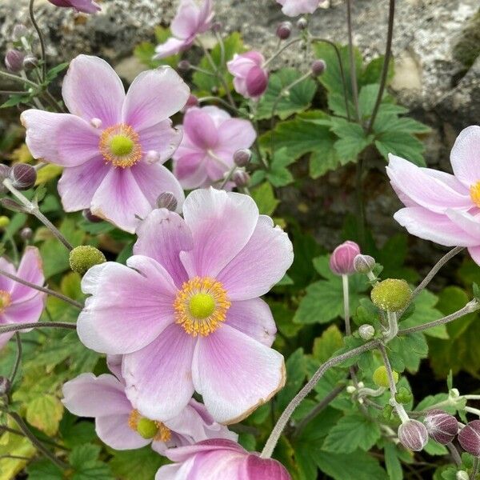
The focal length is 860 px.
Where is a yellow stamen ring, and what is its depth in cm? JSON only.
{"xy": [201, 306], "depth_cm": 26.4}
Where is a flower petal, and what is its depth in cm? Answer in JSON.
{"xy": [126, 306], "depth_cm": 25.5}
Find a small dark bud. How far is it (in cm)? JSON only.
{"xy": [441, 426], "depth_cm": 24.8}
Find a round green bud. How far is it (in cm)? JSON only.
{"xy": [391, 294], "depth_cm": 24.2}
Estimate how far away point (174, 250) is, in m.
0.265
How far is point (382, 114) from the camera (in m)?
0.386
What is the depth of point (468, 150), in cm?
27.4
